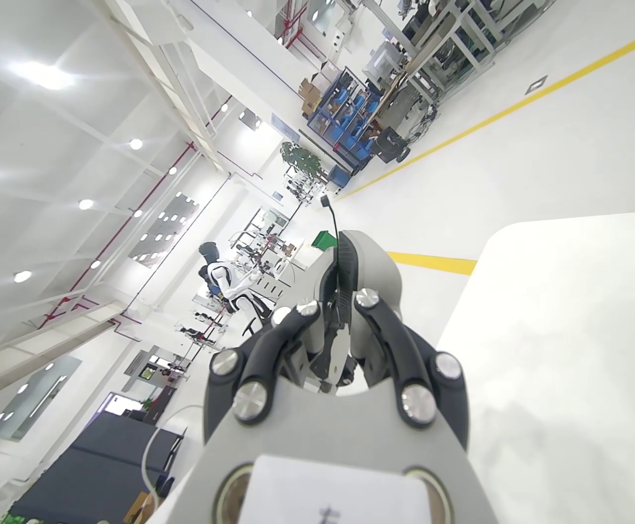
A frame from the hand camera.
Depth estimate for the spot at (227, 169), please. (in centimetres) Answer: Roughly 682.7 cm from the viewpoint.
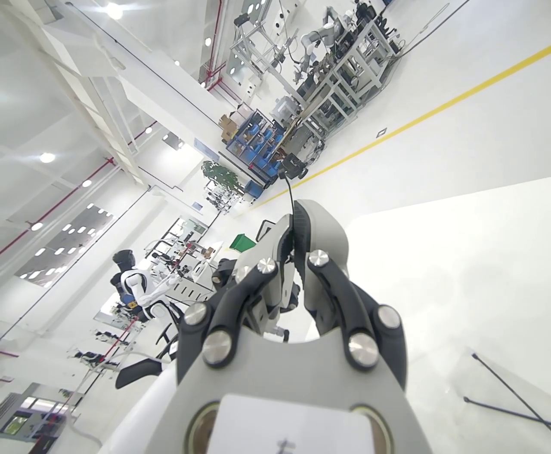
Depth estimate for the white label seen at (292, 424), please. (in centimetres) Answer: Roughly 4.4 cm from the viewpoint.
